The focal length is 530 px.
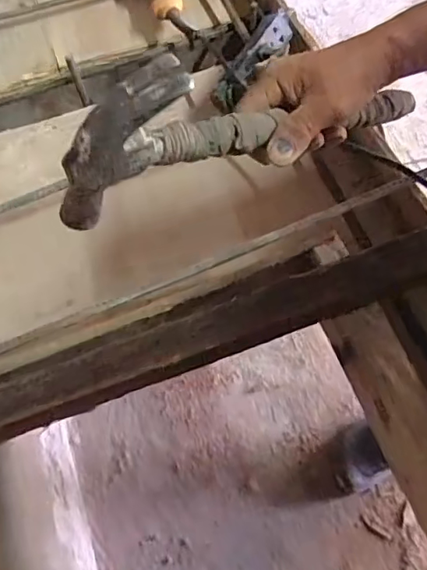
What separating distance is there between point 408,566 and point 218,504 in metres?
0.384

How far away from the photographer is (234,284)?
51.2 centimetres

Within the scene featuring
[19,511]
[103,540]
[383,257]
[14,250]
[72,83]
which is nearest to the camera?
[383,257]

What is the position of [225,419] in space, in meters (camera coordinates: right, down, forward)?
(0.027, 0.288, 1.296)

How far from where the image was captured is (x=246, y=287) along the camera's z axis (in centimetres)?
51.0

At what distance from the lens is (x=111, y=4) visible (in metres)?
0.731

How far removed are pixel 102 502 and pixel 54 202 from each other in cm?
80.7

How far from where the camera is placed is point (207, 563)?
118.1 centimetres

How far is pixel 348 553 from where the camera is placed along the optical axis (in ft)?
3.879

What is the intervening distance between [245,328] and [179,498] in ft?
2.813

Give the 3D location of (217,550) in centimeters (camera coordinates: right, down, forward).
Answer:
(0.6, 50.9, 119.1)

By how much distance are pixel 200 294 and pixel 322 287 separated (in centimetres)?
11.5

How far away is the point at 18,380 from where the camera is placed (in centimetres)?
48.2

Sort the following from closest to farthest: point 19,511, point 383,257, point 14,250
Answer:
point 383,257 → point 14,250 → point 19,511

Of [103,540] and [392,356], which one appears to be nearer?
[392,356]

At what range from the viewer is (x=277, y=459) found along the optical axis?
4.126ft

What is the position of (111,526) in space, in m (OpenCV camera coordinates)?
(-0.207, 0.467, 1.187)

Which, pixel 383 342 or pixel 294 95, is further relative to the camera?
pixel 383 342

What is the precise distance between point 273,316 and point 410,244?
0.136 meters

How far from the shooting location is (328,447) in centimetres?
125.7

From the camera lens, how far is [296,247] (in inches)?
20.51

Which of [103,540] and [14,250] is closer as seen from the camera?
[14,250]

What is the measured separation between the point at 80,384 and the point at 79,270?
15.2 cm
